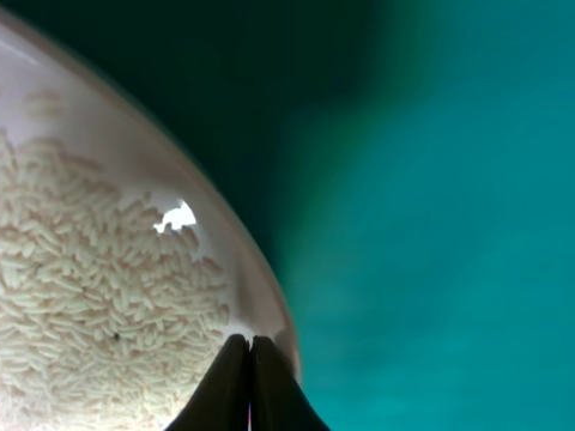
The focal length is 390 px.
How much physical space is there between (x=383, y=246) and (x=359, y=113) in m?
0.035

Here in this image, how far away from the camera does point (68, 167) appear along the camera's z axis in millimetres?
80

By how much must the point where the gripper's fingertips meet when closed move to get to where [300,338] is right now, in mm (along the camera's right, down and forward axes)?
(13, 2, 23)

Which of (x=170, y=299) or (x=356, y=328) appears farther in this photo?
(x=356, y=328)

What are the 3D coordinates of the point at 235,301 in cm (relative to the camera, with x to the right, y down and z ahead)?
(-1.4, 2.2, 10.0)

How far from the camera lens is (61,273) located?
0.087 meters

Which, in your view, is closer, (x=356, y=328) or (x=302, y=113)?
(x=302, y=113)

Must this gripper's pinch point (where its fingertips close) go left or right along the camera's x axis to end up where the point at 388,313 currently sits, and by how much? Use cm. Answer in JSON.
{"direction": "right", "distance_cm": 3.8}

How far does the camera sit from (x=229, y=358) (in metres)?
0.078

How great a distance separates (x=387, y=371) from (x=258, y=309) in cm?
5.4

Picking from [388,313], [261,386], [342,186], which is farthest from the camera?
[388,313]

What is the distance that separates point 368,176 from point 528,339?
7.9cm

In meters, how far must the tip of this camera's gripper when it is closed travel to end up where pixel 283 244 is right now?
0.029

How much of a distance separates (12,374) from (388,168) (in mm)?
108

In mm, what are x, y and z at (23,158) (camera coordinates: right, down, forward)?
(-56, -12, 77)

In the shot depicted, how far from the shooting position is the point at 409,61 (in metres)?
0.074

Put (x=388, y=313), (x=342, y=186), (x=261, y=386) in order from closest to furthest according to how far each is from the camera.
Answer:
(x=261, y=386), (x=342, y=186), (x=388, y=313)

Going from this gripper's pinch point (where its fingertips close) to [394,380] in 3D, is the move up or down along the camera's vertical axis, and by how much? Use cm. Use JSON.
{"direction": "down", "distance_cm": 2.0}

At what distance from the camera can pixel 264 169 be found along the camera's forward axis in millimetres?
86

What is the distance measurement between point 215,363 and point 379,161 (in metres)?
0.054

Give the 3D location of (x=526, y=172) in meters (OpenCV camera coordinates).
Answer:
(0.052, -0.009, 0.090)

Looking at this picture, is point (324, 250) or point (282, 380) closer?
point (282, 380)

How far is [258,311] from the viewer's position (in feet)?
0.338

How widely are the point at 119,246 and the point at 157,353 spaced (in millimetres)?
32

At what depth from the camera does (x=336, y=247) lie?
98 millimetres

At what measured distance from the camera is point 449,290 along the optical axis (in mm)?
109

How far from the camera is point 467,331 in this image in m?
0.119
